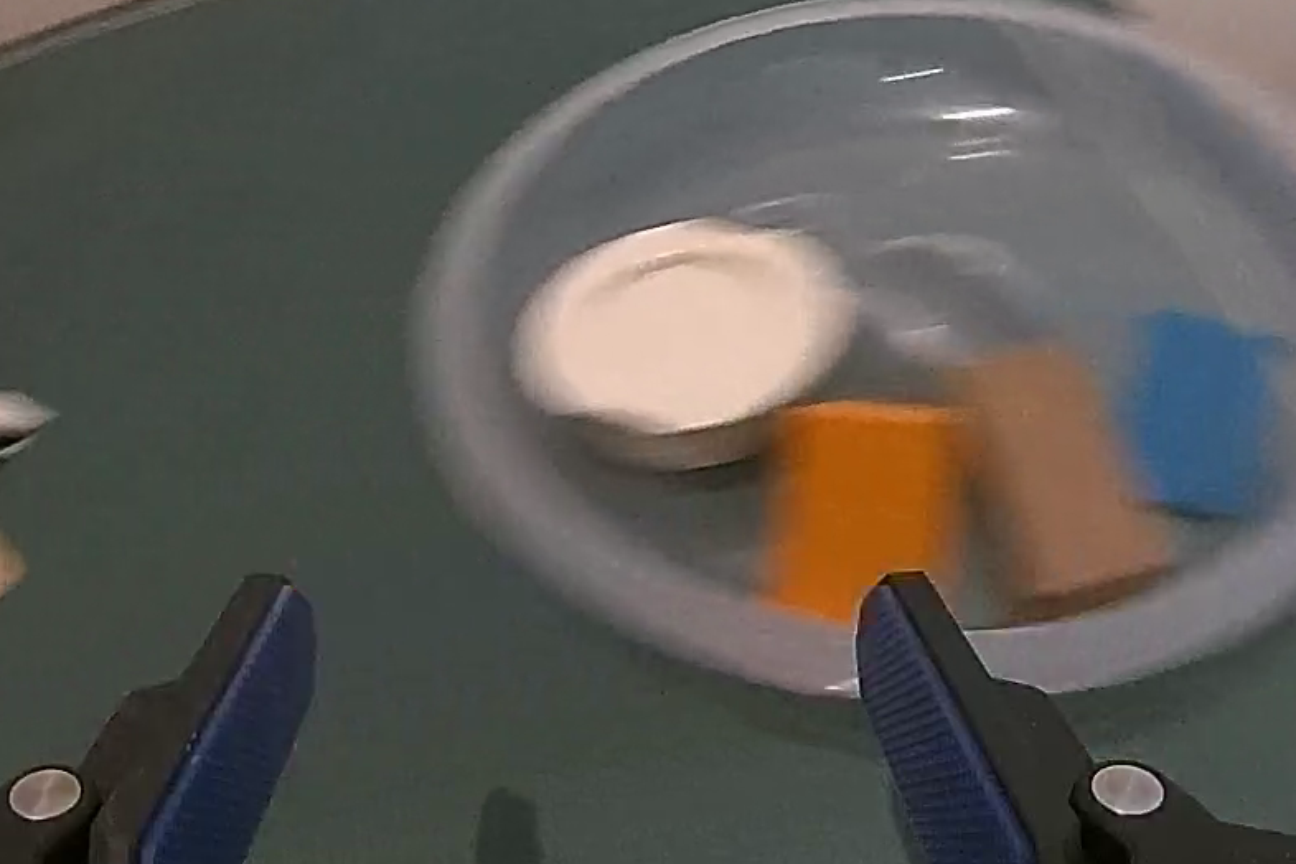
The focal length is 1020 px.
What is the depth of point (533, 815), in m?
0.163
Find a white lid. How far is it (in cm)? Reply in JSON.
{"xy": [691, 325], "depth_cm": 21.9}
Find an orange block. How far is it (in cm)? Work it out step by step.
Position in the image: (866, 488)
Edge pixels: (770, 509), (960, 516)
Size in pixels = sqrt((960 - 770)^2 + (516 - 509)^2) = 190 px
Physical size ≈ 3.5 cm
Distance from the camera = focal length * physical size / size in pixels = 1020 * 3.5 / 190 = 18.8 cm
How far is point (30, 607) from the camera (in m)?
0.219
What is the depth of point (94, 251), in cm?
34.0
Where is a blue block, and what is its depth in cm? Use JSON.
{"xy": [1196, 414], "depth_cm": 17.5}
